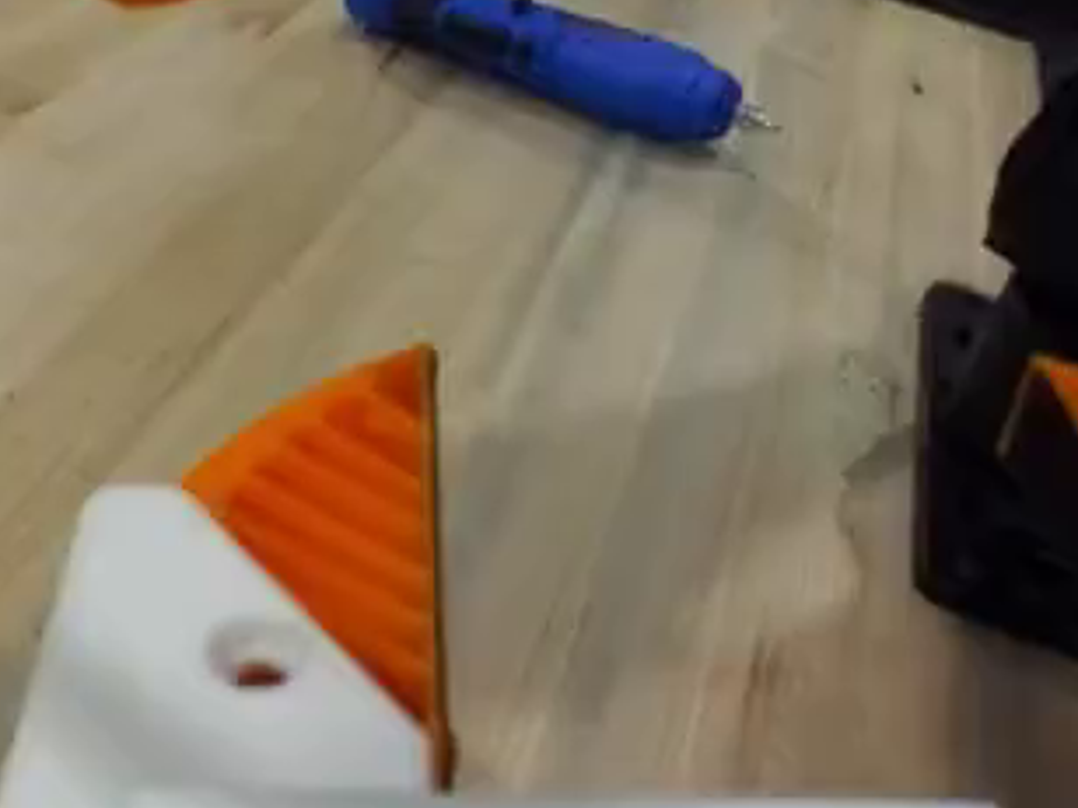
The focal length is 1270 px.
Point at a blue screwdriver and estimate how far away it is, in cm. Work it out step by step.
Pixel: (631, 78)
Endpoints: (544, 96), (569, 16)
Span in the image = √((569 - 544)² + (96 - 16)²) = 84 px
True span ≈ 4.0 cm
Depth = focal length × true span / span in the image = 1270 × 4.0 / 84 = 60.5 cm
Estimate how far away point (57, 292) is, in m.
0.45
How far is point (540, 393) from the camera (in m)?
0.46
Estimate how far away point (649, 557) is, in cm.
40.5
